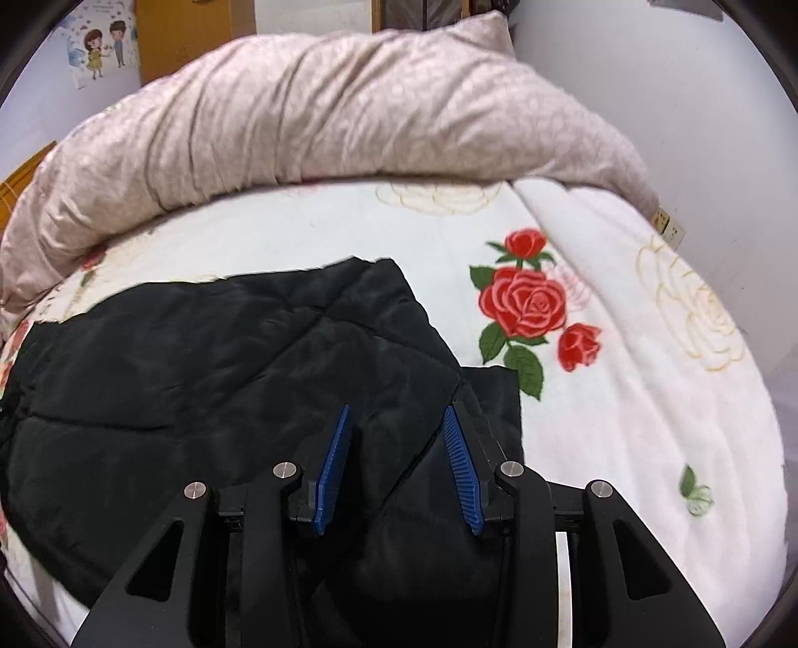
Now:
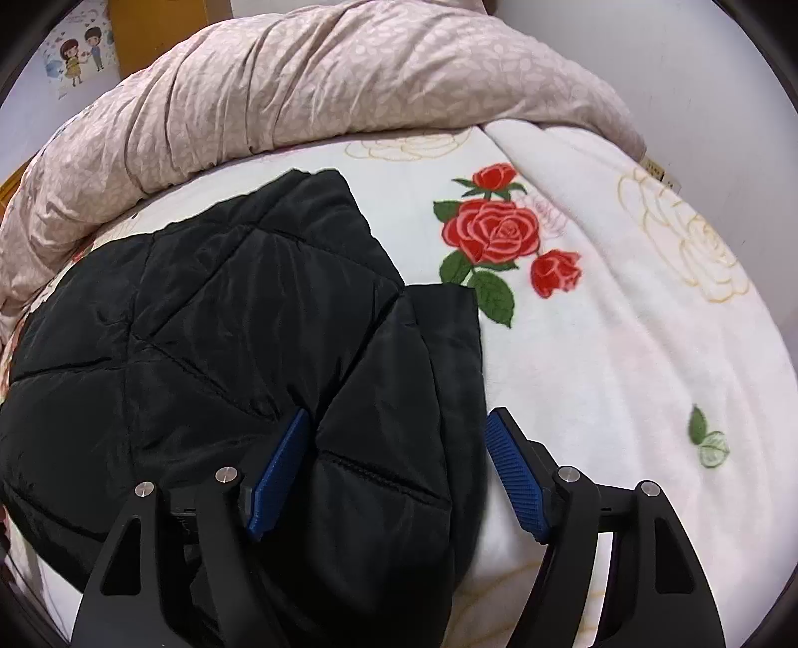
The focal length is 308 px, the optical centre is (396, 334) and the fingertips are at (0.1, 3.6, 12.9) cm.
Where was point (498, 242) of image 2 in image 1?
[530, 315]
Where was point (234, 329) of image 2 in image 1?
[310, 406]
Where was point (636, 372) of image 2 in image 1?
[641, 439]
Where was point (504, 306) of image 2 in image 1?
[535, 380]
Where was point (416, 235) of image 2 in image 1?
[455, 303]
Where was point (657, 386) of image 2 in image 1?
[657, 450]
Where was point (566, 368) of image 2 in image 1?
[584, 437]
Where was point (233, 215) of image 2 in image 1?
[293, 291]
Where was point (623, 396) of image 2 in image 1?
[629, 460]
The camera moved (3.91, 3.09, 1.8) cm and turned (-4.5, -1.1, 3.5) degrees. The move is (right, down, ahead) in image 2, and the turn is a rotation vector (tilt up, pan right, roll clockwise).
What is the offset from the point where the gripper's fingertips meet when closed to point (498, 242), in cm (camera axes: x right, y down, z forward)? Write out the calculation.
Match in image 1: (530, 315)
Lens distortion: too large to triangulate
Estimated depth ≈ 23.4 cm
Right of the camera ≈ 8.2 cm
Down from the camera ≈ -7.5 cm
Offset = (right, down, depth) - fingertips = (8.2, -7.5, 23.4) - (0.1, 3.6, 12.9) = (8.1, -11.1, 10.5) cm
Would closing now pinch that exact spot? no
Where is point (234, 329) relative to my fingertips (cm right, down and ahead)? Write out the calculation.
Match in image 1: (310, 406)
Lens distortion: too large to triangulate
Estimated depth ≈ 13.5 cm
Right of the camera ≈ -7.9 cm
Down from the camera ≈ -0.2 cm
Offset = (right, down, depth) - fingertips = (-7.9, -0.2, 13.5) - (0.1, 3.6, 12.9) = (-8.0, -3.8, 0.6) cm
Would closing now pinch that exact spot? no
